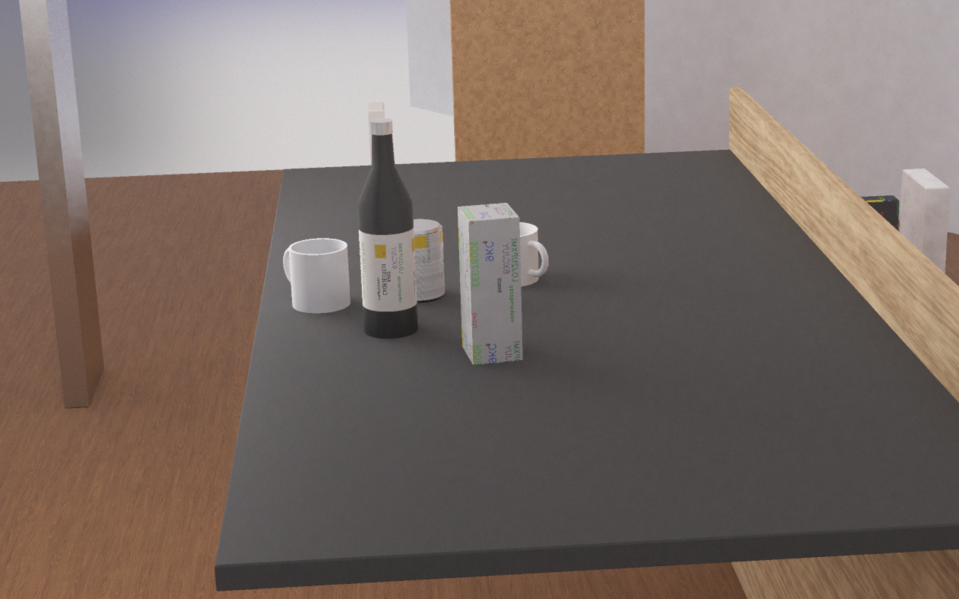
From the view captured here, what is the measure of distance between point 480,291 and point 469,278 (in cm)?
2.2

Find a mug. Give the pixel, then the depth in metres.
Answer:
[318, 275], 2.496 metres

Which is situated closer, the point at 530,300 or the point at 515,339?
the point at 515,339

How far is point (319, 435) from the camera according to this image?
207.3 centimetres

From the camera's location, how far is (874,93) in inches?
236.49

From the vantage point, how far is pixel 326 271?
2.50 m

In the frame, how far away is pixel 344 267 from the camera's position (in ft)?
8.26

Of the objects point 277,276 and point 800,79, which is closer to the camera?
point 277,276

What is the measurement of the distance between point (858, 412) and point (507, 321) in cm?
47.3

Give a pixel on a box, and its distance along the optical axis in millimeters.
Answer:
[490, 283], 2258 millimeters

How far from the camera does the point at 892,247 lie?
7.731ft

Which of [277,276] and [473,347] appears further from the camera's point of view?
[277,276]

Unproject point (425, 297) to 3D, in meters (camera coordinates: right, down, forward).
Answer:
(-0.079, -0.003, 2.541)

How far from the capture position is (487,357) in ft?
7.51

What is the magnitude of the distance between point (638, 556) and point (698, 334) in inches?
25.63

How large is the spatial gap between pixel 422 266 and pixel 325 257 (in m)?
0.14

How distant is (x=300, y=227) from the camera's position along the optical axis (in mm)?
2961

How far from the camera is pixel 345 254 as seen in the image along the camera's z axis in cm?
251.6

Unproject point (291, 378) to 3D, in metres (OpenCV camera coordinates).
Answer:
(-0.246, 0.104, 2.261)
